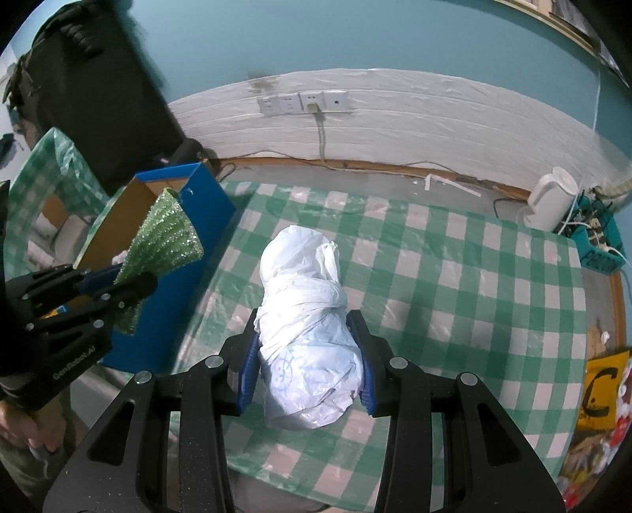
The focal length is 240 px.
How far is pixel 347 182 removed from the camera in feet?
2.90

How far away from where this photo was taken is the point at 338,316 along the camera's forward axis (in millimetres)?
94

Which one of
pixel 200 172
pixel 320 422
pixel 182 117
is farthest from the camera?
pixel 182 117

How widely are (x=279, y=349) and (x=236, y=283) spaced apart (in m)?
0.25

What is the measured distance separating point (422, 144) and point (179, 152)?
1.00 metres

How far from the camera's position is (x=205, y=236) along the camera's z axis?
0.34 meters

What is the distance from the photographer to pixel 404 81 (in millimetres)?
538

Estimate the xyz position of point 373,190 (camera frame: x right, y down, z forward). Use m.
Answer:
(0.244, -0.238, 0.840)

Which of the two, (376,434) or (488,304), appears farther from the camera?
(488,304)

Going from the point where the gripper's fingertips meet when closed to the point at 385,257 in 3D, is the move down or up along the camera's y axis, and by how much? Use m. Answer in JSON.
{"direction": "up", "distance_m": 0.034}

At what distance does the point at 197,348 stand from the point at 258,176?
34.90 inches

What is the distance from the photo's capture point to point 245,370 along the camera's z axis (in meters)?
0.07

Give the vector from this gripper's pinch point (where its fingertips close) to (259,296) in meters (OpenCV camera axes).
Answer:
(-0.061, 0.016, 0.181)

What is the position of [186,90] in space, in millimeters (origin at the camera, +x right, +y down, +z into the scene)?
(-506, -699, 764)

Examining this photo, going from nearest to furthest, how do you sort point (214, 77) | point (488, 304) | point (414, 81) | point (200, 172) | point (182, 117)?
point (488, 304) < point (200, 172) < point (414, 81) < point (214, 77) < point (182, 117)

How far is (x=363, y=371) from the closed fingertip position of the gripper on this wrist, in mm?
55

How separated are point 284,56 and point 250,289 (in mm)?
721

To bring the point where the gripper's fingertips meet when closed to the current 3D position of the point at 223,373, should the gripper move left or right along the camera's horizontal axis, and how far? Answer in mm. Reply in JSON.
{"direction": "left", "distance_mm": 29}

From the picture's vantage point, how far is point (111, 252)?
36.7cm

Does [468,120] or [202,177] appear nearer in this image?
[202,177]

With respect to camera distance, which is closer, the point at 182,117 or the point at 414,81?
the point at 414,81

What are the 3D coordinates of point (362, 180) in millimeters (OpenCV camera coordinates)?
(212, -281, 870)

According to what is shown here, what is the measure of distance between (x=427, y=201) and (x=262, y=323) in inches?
32.73

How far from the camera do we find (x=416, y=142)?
0.71 metres

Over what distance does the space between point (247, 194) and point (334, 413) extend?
0.37 metres

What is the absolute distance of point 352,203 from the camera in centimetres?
33.9

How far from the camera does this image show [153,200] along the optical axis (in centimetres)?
44.2
